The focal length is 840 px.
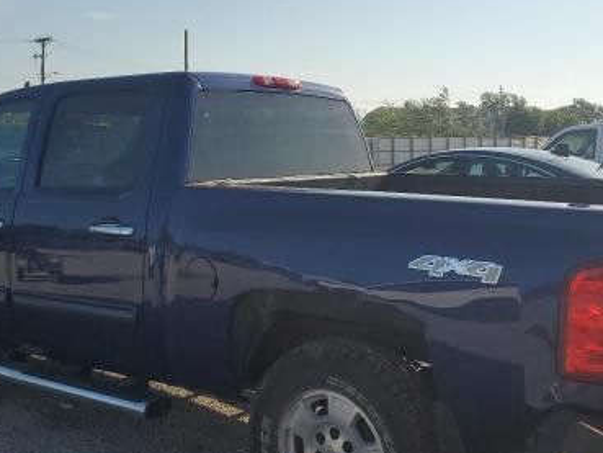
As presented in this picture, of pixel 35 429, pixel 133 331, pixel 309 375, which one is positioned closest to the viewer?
pixel 309 375

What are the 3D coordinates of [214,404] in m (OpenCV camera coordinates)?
(-0.52, 1.07, 5.16)

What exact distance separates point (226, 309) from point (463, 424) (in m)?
1.11

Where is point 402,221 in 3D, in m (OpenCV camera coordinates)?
(0.38, -0.02, 3.15)

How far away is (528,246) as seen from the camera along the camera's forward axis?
2.89 metres

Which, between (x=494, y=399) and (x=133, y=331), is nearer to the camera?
(x=494, y=399)

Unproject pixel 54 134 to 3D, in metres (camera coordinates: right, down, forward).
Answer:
(-1.35, -0.50, 4.56)

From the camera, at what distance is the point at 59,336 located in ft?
14.3

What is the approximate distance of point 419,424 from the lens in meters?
3.12

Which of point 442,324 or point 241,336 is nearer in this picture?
point 442,324

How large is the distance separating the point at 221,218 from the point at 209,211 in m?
0.08

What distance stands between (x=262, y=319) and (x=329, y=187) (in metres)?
1.36

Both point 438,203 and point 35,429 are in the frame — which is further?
point 35,429

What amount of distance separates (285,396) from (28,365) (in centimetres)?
180

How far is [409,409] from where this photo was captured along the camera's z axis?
10.3ft

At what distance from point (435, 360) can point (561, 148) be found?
1218 centimetres

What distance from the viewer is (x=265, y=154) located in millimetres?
4527

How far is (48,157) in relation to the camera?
4.53 metres

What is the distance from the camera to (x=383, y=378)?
3.17 m

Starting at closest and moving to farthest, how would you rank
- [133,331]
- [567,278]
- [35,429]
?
[567,278], [133,331], [35,429]

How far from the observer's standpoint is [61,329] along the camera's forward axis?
4325 millimetres

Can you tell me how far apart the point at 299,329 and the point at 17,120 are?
223 cm

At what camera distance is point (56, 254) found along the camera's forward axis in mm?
4260
